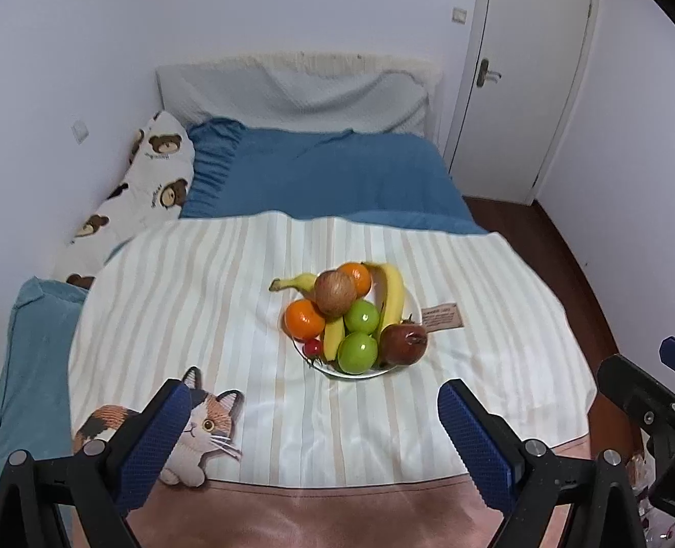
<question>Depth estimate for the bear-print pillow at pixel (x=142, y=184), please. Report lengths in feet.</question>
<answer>about 3.4 ft</answer>
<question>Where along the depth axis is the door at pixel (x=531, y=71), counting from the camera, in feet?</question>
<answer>about 4.2 ft</answer>
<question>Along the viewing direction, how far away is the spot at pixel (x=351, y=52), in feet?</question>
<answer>about 4.2 ft</answer>
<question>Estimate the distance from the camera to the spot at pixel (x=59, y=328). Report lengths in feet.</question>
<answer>about 1.9 ft</answer>
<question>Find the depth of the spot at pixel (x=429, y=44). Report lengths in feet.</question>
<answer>about 4.1 ft</answer>
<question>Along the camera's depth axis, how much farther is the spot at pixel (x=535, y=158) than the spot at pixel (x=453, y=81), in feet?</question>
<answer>about 1.2 ft</answer>
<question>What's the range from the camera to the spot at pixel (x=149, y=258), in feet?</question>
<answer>about 1.5 ft</answer>
